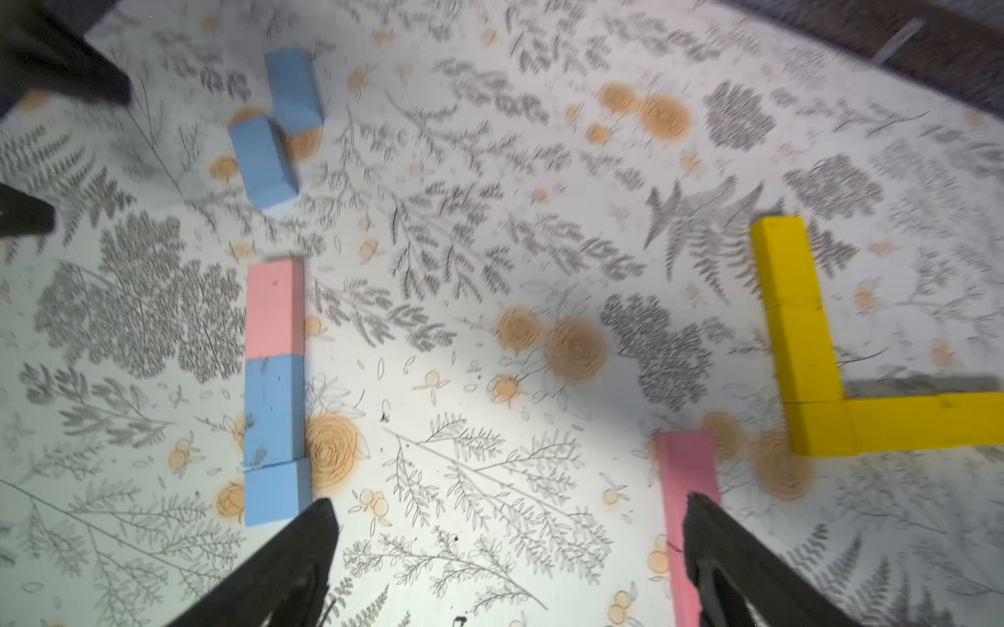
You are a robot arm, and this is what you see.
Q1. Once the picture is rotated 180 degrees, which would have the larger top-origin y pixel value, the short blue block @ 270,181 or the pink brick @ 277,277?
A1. the short blue block

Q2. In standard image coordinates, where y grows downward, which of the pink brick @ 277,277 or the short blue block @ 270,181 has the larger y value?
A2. the pink brick

